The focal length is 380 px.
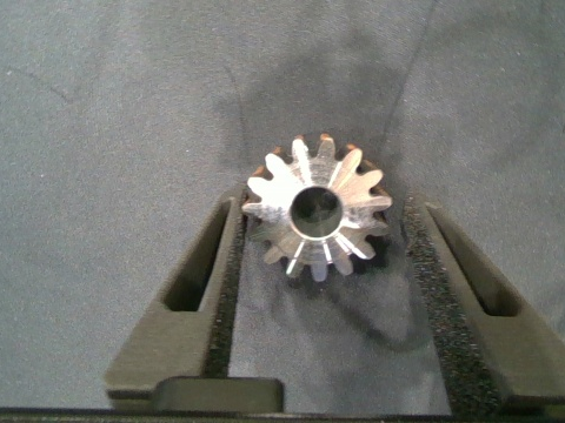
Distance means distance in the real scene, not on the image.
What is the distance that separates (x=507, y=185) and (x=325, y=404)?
4.31 inches

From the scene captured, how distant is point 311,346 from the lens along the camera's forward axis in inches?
5.81

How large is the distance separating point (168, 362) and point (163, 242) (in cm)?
7.9

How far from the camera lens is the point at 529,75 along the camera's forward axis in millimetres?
119

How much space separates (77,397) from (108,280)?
0.057 meters

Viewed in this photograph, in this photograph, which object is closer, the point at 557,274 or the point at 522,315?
the point at 522,315

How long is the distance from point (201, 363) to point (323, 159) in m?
0.066

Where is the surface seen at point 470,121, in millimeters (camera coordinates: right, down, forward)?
(62, -30, 124)

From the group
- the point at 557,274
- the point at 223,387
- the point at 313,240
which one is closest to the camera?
the point at 223,387

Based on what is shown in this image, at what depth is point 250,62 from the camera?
12.3 centimetres

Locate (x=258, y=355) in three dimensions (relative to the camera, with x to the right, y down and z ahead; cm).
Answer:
(-0.9, 5.7, 15.0)

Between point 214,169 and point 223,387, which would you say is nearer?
point 223,387

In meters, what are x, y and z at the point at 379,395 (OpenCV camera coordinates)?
(0.039, 0.074, 0.152)

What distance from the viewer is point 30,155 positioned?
0.134 m

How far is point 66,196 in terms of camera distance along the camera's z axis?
13.7 cm

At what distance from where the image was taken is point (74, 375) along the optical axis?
15.7cm

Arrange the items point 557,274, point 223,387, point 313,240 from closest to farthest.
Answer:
point 223,387, point 313,240, point 557,274

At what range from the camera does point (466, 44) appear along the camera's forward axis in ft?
0.387

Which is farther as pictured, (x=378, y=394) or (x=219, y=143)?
(x=378, y=394)

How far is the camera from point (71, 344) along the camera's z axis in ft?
0.501

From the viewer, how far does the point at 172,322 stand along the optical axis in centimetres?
7.2

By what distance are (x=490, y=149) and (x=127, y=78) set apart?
123mm

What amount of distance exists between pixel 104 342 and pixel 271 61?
12.4 centimetres
